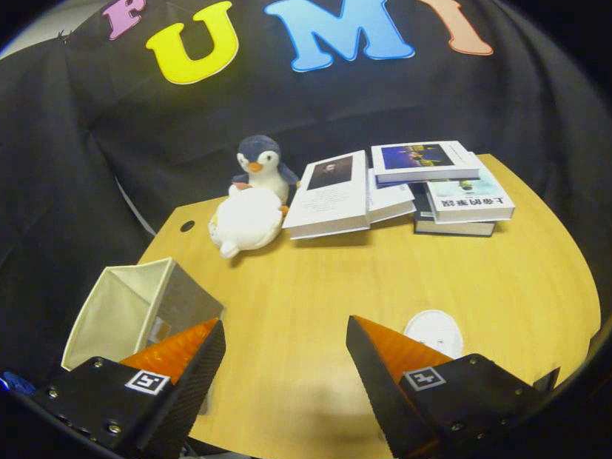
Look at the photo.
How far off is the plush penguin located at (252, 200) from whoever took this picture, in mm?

About 505 mm from the camera.

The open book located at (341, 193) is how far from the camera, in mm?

It's about 482 mm away.

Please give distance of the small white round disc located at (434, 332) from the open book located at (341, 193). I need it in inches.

The distance is about 13.3 in.

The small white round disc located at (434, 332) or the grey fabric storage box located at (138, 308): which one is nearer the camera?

The small white round disc, I think.

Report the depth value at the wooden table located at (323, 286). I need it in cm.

Roughly 41.8 cm.

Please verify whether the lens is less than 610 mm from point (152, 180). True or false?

False

